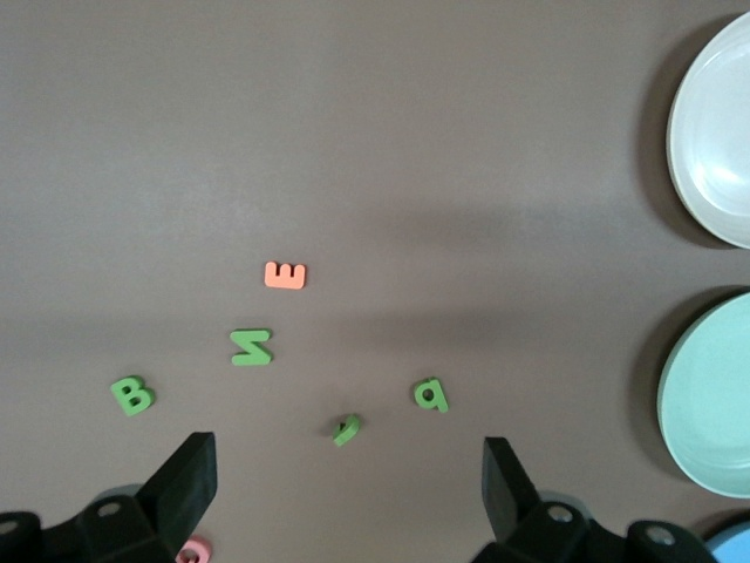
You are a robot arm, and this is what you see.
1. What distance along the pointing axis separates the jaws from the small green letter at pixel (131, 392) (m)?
About 0.208 metres.
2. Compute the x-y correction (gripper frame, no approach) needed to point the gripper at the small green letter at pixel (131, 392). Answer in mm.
Go 196 millimetres left and 44 millimetres down.
